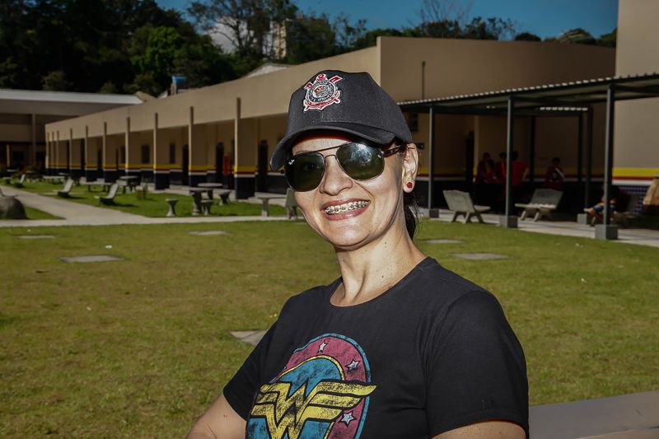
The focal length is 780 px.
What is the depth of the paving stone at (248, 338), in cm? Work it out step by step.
Opposite edges: (230, 333), (266, 331)
Actual size ≈ 30.6 cm
Size in the image = sqrt((266 - 230)^2 + (333 - 331)^2) = 36 px
Depth = focal length * actual size / size in the image = 780 * 30.6 / 36 = 663.0 cm
